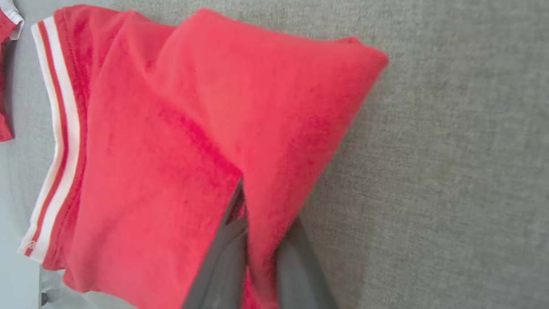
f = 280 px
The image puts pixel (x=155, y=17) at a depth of 15.5cm.
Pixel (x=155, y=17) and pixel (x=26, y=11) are 24.5cm apart.
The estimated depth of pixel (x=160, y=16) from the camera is 15.3cm.
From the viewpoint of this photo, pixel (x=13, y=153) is 32.0cm away.
